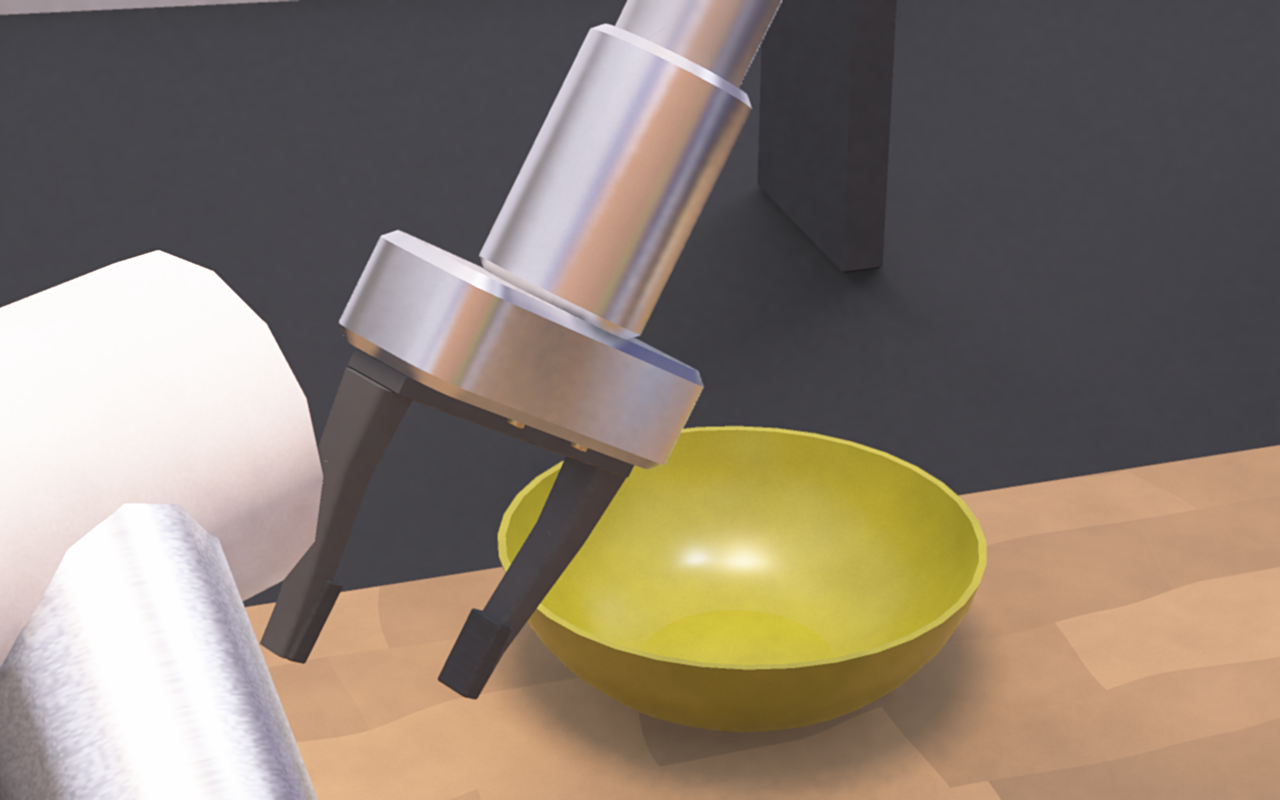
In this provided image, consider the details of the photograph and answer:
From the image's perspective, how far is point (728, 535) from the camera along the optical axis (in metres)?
1.137

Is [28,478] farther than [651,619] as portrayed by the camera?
No

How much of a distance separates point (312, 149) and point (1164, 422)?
1.303 m

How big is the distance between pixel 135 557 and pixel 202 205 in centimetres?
310.5

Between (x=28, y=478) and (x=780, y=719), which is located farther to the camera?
(x=780, y=719)

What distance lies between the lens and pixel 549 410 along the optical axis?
2.511ft

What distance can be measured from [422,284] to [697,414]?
227.8 cm

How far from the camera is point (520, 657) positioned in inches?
42.90

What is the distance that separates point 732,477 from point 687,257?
2.260 meters

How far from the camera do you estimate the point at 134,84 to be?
154.83 inches

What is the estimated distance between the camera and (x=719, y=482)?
44.92 inches

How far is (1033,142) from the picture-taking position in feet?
12.318

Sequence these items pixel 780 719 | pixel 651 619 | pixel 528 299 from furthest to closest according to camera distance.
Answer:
pixel 651 619
pixel 780 719
pixel 528 299

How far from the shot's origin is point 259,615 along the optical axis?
111.7 centimetres

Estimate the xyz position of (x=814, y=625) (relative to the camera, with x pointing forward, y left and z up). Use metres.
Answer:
(1.105, -0.071, -0.092)

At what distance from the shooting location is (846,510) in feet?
3.702

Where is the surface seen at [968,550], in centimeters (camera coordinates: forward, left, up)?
(106.5, -12.9, -5.9)

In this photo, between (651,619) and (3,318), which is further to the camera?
(651,619)

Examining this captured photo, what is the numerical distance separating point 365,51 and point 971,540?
3106mm

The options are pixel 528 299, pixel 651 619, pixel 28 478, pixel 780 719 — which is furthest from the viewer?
pixel 651 619

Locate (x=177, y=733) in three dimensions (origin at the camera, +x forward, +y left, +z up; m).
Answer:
(0.456, 0.078, -0.056)

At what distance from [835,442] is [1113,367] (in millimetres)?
2045

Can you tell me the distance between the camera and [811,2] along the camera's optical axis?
3323 millimetres
